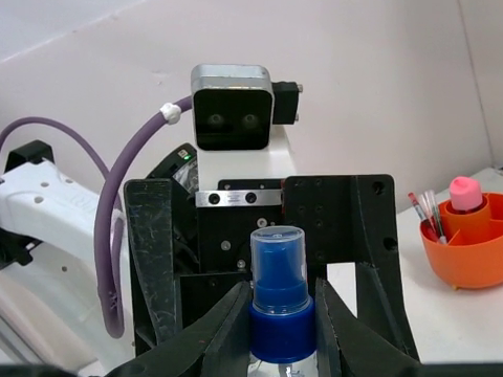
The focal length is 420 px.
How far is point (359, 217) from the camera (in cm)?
22.0
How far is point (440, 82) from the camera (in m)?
0.862
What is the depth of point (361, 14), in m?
0.772
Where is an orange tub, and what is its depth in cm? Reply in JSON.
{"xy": [478, 252], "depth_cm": 56.2}
